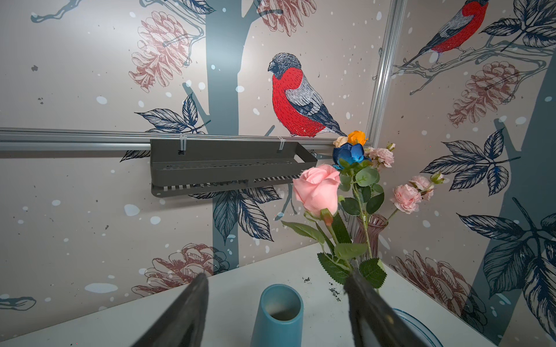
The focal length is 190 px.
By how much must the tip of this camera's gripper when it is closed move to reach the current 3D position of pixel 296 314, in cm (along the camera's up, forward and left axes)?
(-17.5, 23.1, -3.4)

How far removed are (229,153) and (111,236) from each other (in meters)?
0.35

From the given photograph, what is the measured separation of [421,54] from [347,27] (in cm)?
26.6

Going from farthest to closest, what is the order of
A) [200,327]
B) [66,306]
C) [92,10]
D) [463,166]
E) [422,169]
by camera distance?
1. [422,169]
2. [463,166]
3. [66,306]
4. [92,10]
5. [200,327]

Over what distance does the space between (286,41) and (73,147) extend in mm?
578

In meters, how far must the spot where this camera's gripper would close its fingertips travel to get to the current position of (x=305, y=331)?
0.53

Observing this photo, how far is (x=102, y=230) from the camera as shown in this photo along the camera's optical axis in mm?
479

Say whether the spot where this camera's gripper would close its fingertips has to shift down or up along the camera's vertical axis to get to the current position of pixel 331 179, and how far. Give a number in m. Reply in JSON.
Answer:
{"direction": "up", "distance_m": 0.041}

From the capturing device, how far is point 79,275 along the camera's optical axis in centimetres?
47.4

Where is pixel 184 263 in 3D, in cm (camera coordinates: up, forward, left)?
(-27.3, 60.1, 28.4)

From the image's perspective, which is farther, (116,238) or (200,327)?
(116,238)

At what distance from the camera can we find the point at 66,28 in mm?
372

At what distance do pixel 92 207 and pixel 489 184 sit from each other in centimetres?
102.4

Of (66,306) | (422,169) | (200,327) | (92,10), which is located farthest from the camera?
(422,169)

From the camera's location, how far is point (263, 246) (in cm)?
73.8

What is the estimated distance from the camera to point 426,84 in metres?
0.66

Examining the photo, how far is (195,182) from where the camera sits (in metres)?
0.40

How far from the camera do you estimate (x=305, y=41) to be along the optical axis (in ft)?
2.04

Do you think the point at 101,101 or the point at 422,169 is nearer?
the point at 101,101

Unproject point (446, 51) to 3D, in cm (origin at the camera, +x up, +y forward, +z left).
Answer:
(34.3, 60.6, -52.7)

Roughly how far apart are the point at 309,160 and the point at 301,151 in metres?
0.04

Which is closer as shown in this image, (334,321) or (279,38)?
(334,321)

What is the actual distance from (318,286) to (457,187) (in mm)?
522

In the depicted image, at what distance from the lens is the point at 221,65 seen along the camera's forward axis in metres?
0.53

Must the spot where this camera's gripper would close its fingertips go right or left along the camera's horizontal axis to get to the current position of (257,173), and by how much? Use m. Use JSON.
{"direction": "left", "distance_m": 0.045}

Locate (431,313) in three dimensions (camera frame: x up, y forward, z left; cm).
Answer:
(-40.1, 57.7, -45.8)

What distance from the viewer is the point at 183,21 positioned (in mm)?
461
